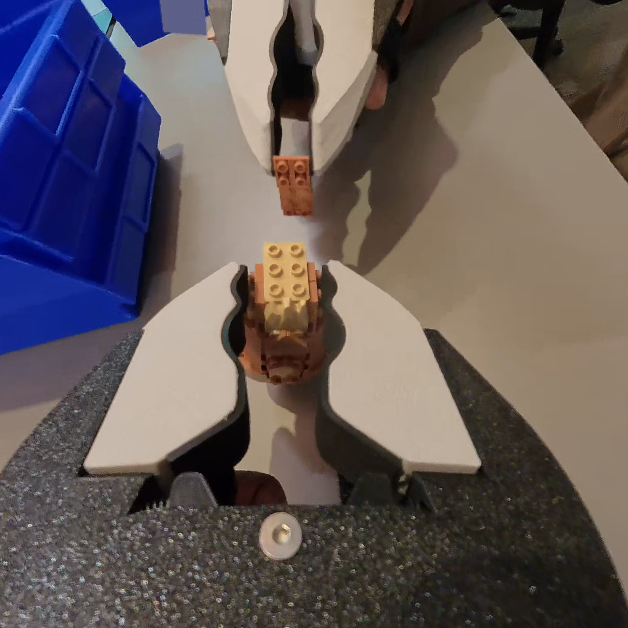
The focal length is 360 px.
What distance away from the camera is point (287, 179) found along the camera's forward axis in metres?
0.162

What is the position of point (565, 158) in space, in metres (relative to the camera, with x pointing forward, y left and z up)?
(0.216, -0.144, 0.093)

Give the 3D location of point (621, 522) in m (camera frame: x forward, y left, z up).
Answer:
(0.147, -0.111, -0.075)

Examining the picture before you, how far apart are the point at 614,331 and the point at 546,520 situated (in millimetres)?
152

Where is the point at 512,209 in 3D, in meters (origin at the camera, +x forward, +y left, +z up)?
(0.211, -0.111, 0.062)

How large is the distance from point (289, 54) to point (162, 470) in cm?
21.6

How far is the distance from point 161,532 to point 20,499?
2.7cm

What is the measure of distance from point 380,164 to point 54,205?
20.4 cm

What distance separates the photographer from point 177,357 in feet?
0.274

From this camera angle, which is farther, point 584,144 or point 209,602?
point 584,144

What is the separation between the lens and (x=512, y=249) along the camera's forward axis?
202mm

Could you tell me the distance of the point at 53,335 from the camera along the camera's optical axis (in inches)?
9.80

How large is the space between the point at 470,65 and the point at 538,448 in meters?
0.301

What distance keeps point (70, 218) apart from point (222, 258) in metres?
0.098

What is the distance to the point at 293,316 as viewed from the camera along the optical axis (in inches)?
4.92

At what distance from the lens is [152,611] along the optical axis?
44 millimetres

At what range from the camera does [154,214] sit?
11.52 inches

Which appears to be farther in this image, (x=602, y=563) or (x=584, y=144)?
(x=584, y=144)

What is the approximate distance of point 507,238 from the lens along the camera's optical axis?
205mm

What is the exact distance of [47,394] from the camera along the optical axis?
0.239 m
